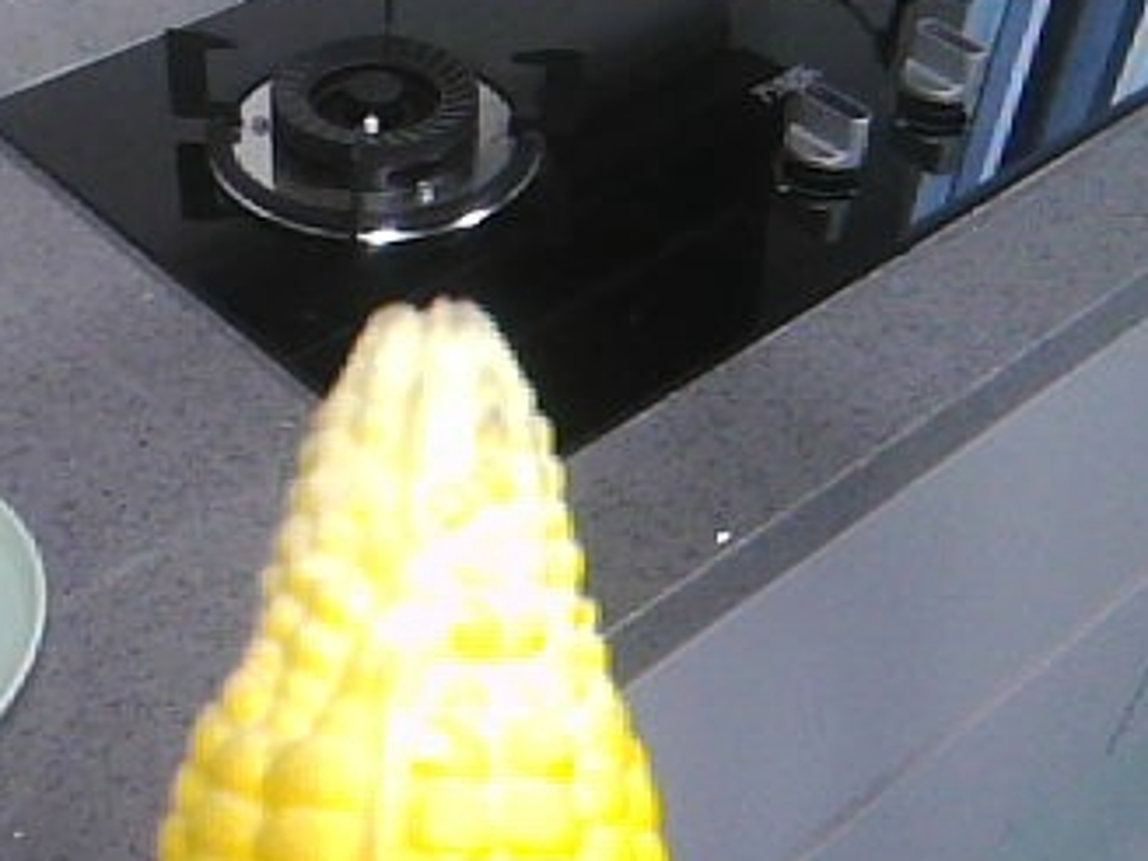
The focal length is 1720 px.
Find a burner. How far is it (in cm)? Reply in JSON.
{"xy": [376, 138], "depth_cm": 86.7}
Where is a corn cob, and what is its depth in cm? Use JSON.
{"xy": [414, 810], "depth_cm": 11.2}
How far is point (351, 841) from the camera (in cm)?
11.2
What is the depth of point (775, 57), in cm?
98.0
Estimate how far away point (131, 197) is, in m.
0.884
